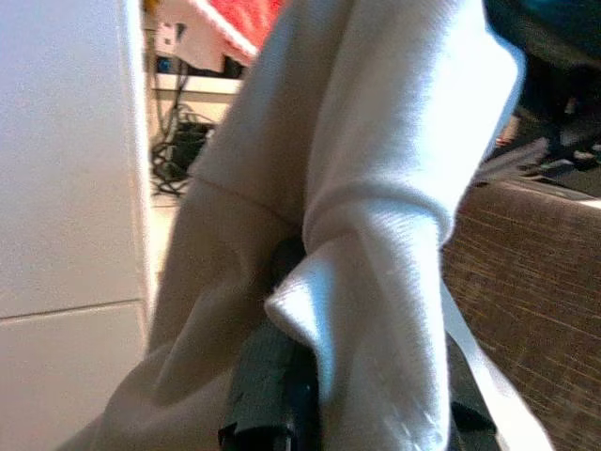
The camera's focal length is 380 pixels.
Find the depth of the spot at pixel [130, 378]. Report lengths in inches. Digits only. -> 5
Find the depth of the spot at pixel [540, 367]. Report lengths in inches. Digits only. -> 21
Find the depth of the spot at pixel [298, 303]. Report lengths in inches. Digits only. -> 2
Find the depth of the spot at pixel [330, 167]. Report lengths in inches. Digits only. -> 3
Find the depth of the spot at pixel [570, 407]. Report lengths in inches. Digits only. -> 19
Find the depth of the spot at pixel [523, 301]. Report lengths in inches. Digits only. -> 22
